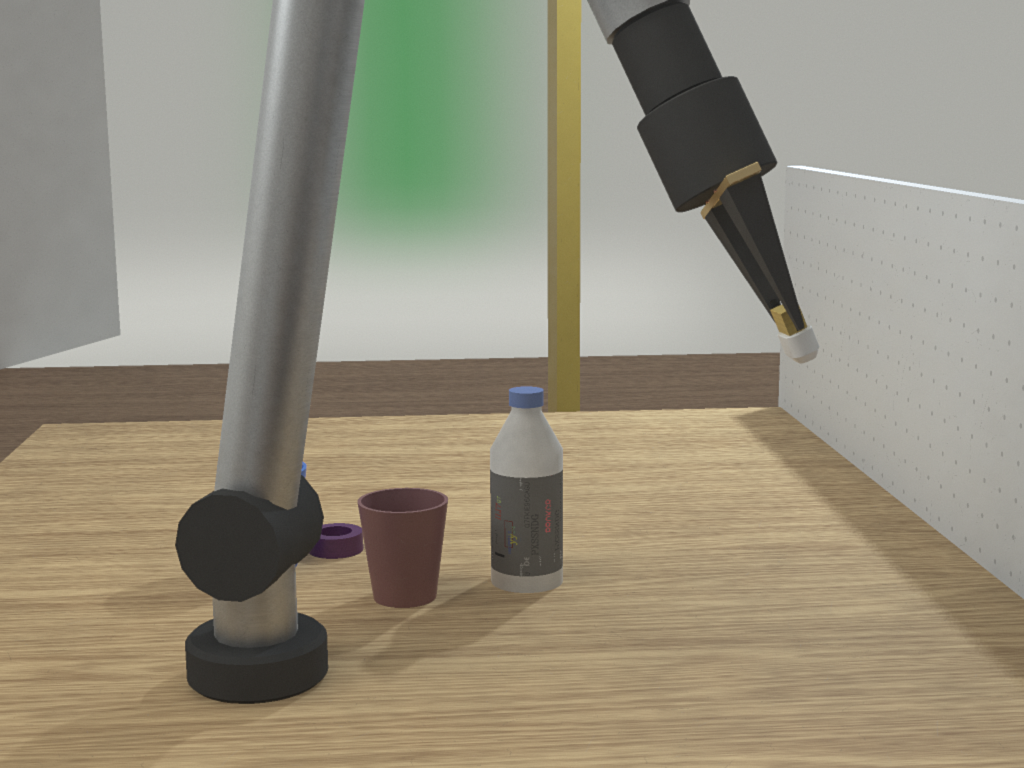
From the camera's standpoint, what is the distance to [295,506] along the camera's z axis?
100.5 cm

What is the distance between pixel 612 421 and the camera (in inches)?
73.29

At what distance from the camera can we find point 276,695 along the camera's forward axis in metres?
0.99

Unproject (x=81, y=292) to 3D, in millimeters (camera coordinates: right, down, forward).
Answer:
(-1933, -411, 6278)

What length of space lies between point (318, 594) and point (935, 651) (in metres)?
0.51

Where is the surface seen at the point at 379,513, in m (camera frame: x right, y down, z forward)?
(-0.109, 0.107, 1.153)

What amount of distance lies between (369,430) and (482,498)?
14.06 inches

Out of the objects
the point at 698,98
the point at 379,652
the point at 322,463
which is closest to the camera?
the point at 698,98

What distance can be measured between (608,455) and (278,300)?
2.624 ft

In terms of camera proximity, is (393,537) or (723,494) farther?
(723,494)

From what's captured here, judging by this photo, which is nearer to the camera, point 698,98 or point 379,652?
point 698,98

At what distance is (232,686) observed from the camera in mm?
985

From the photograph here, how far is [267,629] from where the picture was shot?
1.00 metres

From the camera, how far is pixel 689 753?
911mm

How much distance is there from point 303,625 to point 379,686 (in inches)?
2.97

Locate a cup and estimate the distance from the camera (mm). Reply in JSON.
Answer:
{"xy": [403, 544], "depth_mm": 1158}

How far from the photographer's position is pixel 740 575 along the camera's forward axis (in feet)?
4.11

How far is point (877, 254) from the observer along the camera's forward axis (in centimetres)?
153.5
